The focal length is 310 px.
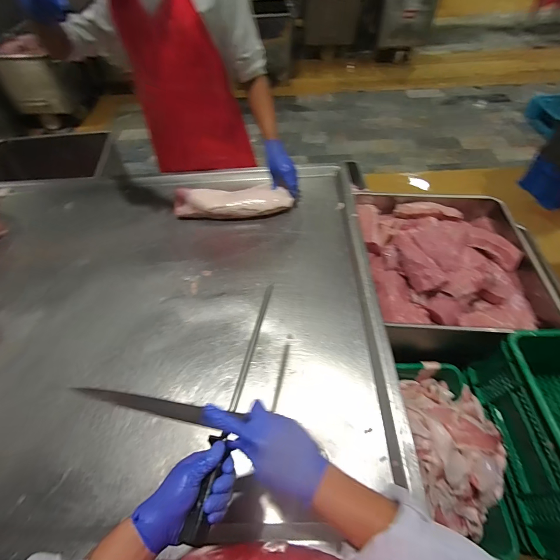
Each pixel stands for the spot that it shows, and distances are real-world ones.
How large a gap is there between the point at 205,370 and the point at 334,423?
0.325m

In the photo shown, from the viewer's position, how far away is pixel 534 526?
80.3cm

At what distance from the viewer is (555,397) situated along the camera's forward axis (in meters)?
0.997

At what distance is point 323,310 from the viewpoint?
822 mm

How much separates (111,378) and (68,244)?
1.742 ft

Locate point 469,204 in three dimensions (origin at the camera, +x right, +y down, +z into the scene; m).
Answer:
(0.847, -0.336, 1.372)

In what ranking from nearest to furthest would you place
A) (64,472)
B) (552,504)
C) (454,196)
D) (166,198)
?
(64,472)
(552,504)
(166,198)
(454,196)

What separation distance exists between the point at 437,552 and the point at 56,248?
1180mm

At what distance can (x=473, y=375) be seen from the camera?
3.355 ft

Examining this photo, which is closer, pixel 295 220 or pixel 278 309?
pixel 278 309

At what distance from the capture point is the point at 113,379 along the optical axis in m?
0.740

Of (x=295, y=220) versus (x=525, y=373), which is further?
(x=295, y=220)

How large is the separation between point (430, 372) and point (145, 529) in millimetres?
975

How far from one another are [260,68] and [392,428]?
1108mm

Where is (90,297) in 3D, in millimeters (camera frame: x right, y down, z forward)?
(-554, 52, 898)

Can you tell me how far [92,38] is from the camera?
3.098ft

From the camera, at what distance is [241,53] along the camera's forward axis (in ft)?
3.130

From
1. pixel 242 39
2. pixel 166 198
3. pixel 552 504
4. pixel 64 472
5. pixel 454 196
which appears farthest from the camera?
pixel 454 196

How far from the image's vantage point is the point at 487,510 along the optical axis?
0.887 metres

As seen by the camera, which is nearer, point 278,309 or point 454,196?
point 278,309

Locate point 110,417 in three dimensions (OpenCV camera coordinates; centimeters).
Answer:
(-38.1, 30.9, 69.0)

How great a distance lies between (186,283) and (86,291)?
0.302 meters

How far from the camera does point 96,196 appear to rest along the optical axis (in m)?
1.165
